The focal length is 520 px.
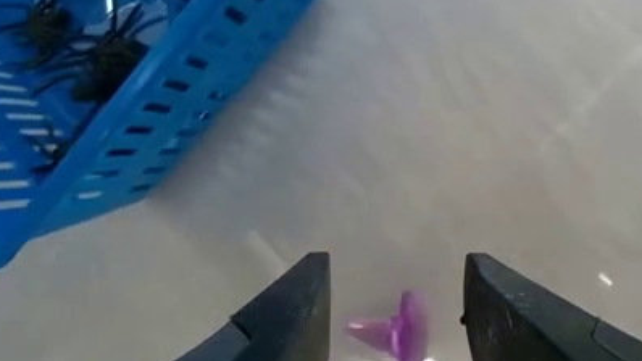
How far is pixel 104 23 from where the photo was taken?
0.179 metres

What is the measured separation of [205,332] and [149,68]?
0.293 ft

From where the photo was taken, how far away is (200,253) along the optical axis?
0.168 m

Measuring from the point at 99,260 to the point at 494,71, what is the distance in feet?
0.454

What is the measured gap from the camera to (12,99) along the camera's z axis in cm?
17.1

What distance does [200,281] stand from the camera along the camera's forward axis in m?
0.167

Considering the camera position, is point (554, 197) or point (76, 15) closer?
point (554, 197)

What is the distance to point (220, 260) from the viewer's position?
0.544 feet

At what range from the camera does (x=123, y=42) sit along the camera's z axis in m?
0.175

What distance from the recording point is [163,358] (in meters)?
0.170

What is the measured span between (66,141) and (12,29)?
0.051 meters

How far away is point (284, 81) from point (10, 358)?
13.5cm

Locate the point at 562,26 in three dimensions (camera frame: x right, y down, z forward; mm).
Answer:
(65, -42, 140)

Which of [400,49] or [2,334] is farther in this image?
[2,334]

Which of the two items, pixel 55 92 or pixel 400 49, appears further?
pixel 55 92

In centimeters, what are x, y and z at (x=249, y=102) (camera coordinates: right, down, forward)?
(-2.2, -2.4, 16.7)

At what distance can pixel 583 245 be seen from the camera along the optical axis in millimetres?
134

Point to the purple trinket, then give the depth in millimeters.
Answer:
(397, 336), 147 millimeters

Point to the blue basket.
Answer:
[194, 60]
